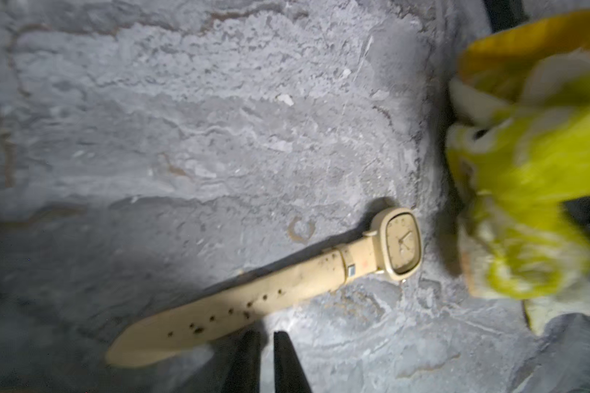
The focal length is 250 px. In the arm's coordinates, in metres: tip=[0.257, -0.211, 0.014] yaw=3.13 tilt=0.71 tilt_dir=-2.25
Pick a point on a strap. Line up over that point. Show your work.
Strap: at (228, 315)
Spot straight below the gripper: (261, 338)
Gap right in the picture ≈ -0.015 m
Gap up in the picture ≈ 0.012 m
Picture right, in the arm's axes = (cos(yaw), sin(yaw)) = (cos(3.13), sin(3.13)) = (-1.000, 0.012)
Picture up, in the arm's axes = (-sin(yaw), cos(yaw)) = (-0.012, -1.000)
Move = gap right · picture right + gap up · picture up = -0.015 · (-1.000, 0.012) + 0.012 · (-0.012, -1.000) = (0.015, -0.012) m
New position = tip + move = (0.257, -0.211) + (0.015, -0.012) = (0.272, -0.223) m
Length of the move = √(0.015² + (-0.012)²) = 0.019 m
Lined up before the move (within 0.02 m)? 0.019 < 0.02, so yes
